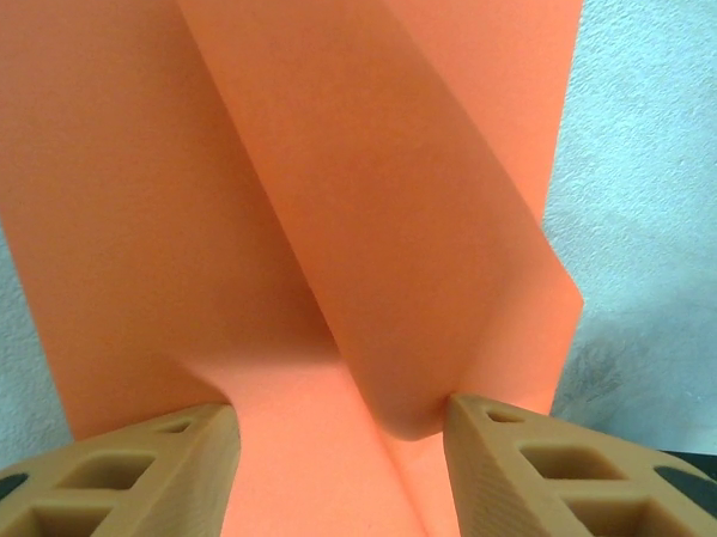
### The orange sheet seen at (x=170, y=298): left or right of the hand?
Easy: left.

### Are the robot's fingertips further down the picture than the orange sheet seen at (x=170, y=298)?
Yes.

